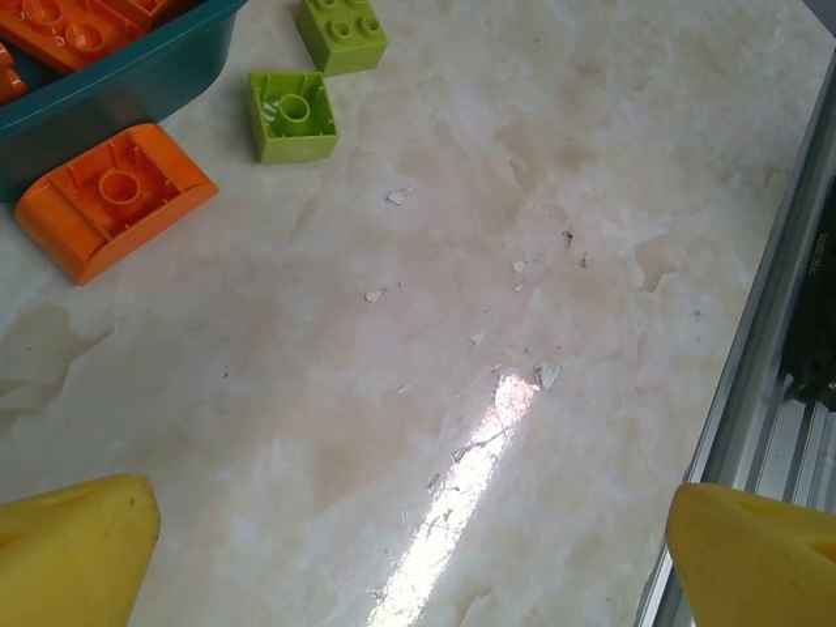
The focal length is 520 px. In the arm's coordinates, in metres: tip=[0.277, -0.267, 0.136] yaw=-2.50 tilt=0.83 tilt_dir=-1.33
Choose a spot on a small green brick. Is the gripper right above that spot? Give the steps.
Small green brick: at (341, 32)
Spot straight below the gripper: (292, 487)
Gap right in the picture ≈ 0.003 m
Gap up in the picture ≈ 0.201 m
Picture right, in the arm's axes = (cos(yaw), sin(yaw)) = (cos(-2.50), sin(-2.50)) = (-0.801, -0.598)
Picture up, in the arm's axes = (-sin(yaw), cos(yaw)) = (0.598, -0.801)
Move = gap right × picture right + gap up × picture up = 0.003 × (-0.801, -0.598) + 0.201 × (0.598, -0.801) = (0.118, -0.163) m
Goal = tip + move = (0.277, -0.267) + (0.118, -0.163) = (0.395, -0.430) m
Distance to move = √(0.118² + (-0.163)²) = 0.201 m
Lined up (within 0.02 m)? 0.201 ≥ 0.02, so no
